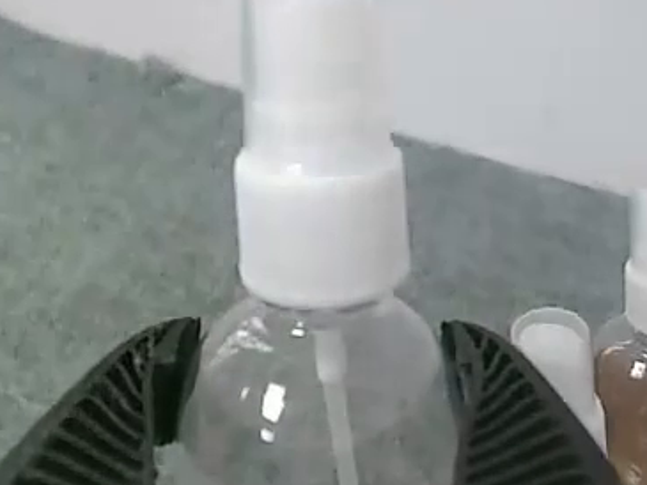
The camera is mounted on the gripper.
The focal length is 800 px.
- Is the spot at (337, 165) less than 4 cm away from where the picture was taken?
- no
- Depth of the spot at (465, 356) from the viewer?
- 11.7 cm
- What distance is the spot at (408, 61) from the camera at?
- 59.5 cm
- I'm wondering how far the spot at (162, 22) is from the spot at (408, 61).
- 23.8 cm
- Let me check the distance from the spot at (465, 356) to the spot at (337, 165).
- 3.5 cm
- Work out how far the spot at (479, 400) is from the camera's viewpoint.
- 10.8 cm
